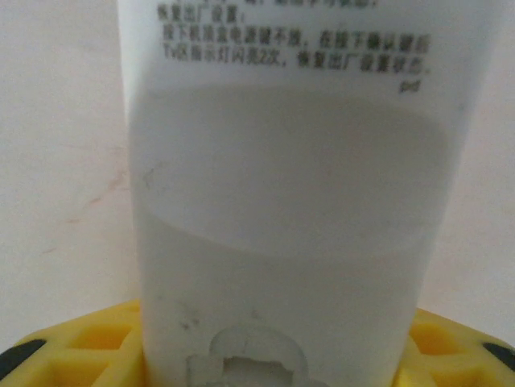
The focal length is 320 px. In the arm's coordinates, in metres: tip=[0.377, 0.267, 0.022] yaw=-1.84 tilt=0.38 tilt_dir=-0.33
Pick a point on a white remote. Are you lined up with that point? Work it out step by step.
White remote: at (282, 201)
Spot straight below the gripper: (260, 306)
Offset right in the picture ≈ 0.003 m
Offset up in the picture ≈ 0.036 m
Picture right, in the arm's axes = (cos(yaw), sin(yaw)) = (cos(-1.84), sin(-1.84)) = (-0.266, -0.964)
Picture up, in the arm's axes = (-sin(yaw), cos(yaw)) = (0.964, -0.266)
Move = offset right * picture right + offset up * picture up = 0.003 * (-0.266, -0.964) + 0.036 * (0.964, -0.266) = (0.034, -0.012) m
Target = tip + move = (0.377, 0.267) + (0.034, -0.012) = (0.411, 0.255) m
Distance to move = sqrt(0.034^2 + (-0.012)^2) = 0.036 m
Lined up (within 0.02 m)? 0.036 >= 0.02, so no
